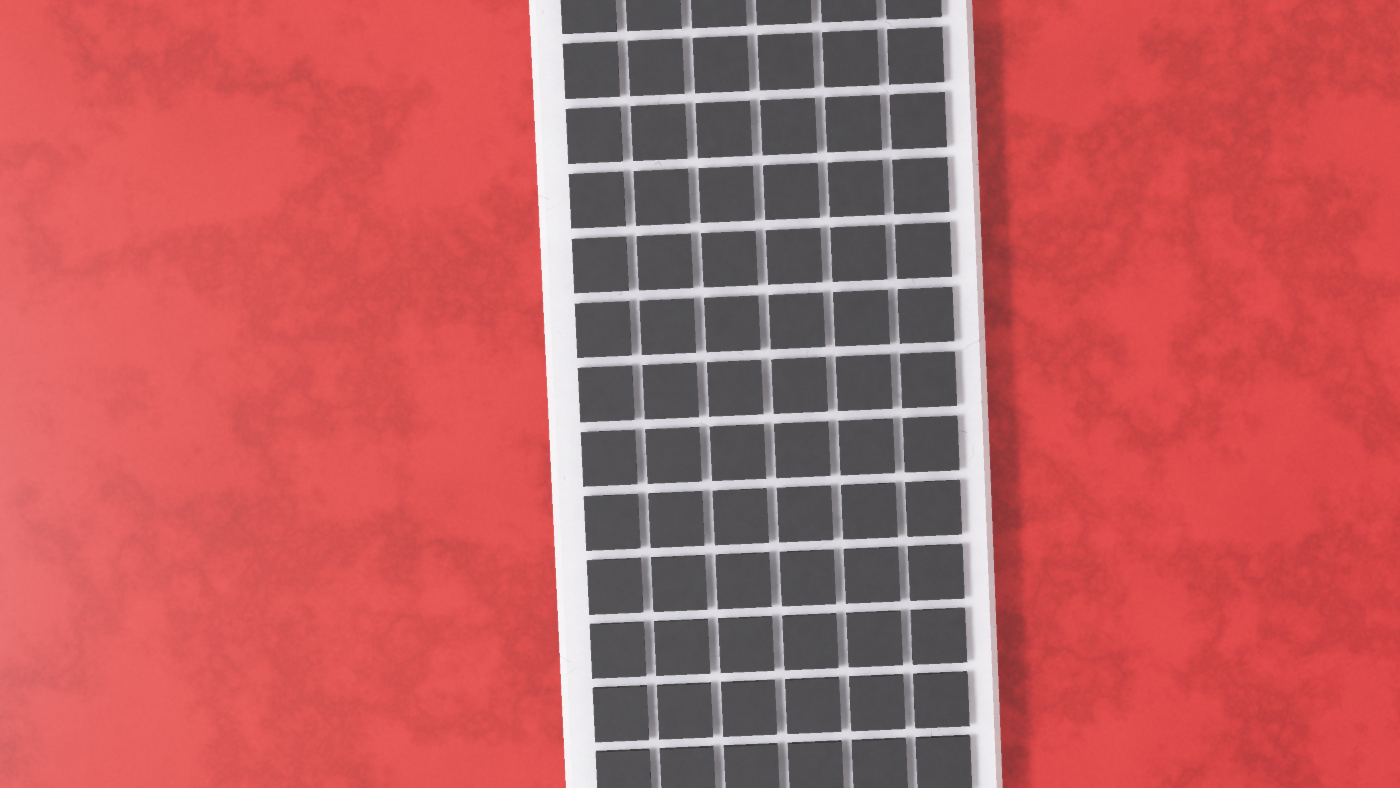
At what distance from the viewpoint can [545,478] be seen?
790 millimetres

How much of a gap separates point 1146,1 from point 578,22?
0.556 feet

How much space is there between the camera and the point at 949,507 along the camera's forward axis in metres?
0.77

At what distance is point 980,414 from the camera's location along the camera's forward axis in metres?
0.77

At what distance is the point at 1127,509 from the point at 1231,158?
11.0cm

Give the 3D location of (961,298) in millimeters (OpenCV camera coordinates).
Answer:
(77, -28, 773)

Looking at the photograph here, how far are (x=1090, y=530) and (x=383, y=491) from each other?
0.21 meters

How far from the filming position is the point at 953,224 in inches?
30.38

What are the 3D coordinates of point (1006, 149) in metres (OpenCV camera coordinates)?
(0.092, -0.073, 0.784)

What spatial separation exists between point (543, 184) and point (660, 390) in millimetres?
70

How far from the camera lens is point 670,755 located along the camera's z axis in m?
0.78

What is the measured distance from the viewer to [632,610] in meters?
0.77

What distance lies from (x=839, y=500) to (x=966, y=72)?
131 millimetres

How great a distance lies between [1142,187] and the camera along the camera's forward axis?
78.5 cm

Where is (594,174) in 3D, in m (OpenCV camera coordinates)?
(-0.031, -0.064, 0.768)

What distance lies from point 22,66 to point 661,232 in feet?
0.65

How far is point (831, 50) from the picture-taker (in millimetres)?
766

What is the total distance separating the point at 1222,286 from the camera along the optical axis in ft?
2.58
